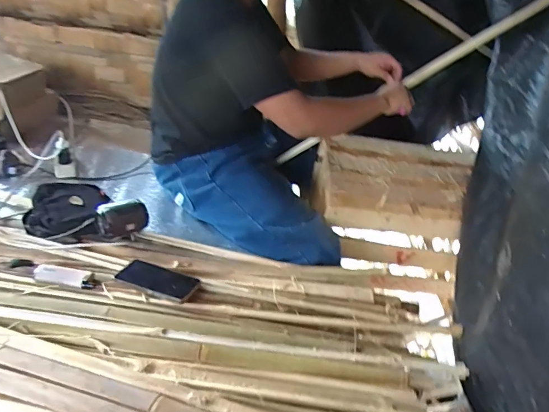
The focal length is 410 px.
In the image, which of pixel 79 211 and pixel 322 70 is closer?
pixel 79 211

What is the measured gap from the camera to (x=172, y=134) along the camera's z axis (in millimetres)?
1041

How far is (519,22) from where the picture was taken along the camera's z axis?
3.392 feet

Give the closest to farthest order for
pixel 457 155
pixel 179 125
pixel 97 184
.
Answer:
pixel 179 125
pixel 97 184
pixel 457 155

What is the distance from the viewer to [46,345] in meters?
0.700

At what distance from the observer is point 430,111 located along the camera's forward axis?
1699 millimetres

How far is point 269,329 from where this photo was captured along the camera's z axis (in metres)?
0.784

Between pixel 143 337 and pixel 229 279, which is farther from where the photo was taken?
pixel 229 279

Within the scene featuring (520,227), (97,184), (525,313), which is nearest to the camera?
(525,313)

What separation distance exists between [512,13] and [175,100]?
0.922 m

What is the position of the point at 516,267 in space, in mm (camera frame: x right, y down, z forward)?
(401, 102, 672)

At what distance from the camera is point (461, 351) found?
0.814 metres

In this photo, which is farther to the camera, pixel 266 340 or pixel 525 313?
pixel 266 340

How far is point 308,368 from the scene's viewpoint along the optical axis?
72.0 cm

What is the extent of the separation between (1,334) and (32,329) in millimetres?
43

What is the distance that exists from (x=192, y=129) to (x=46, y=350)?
0.575 m

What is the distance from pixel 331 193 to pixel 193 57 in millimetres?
441

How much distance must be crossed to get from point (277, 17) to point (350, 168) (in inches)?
30.62

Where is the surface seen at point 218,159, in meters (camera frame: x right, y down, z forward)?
(-0.142, -0.120, 1.075)

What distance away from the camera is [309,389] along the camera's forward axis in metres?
0.689

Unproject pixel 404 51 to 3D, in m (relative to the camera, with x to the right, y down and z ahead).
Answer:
(0.545, -0.644, 1.710)

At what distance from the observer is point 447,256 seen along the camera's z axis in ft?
3.679
